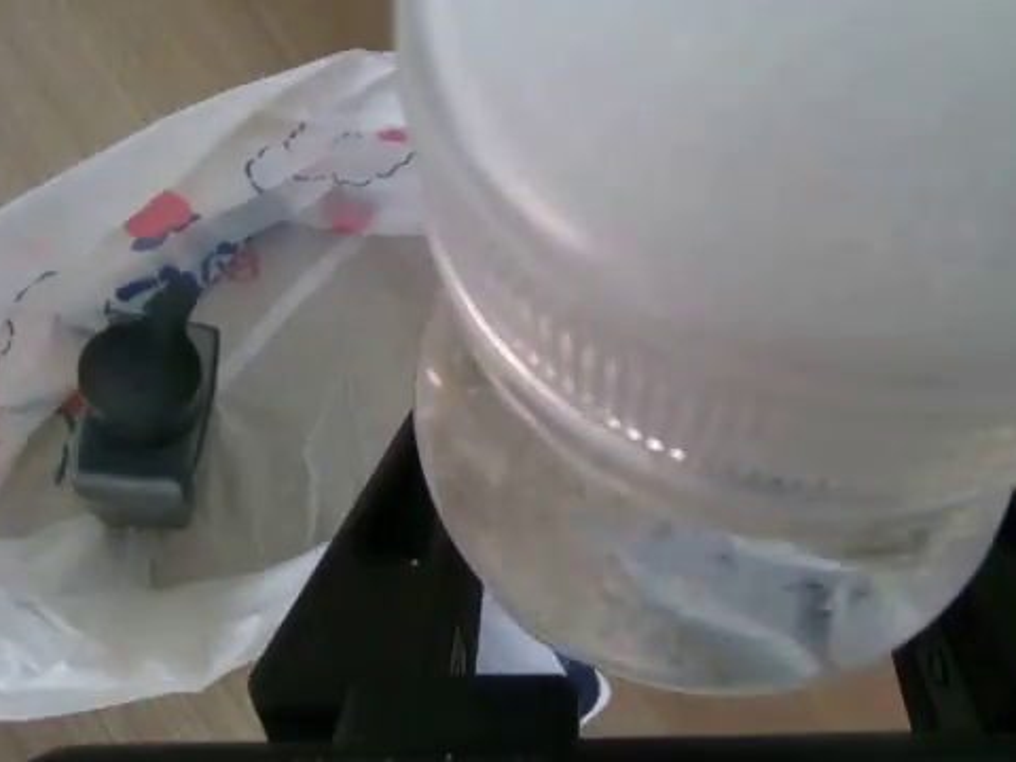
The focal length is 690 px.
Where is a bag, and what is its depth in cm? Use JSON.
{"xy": [252, 197], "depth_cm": 32.7}
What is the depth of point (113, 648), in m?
0.230
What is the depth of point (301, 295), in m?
0.360
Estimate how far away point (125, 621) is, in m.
0.238
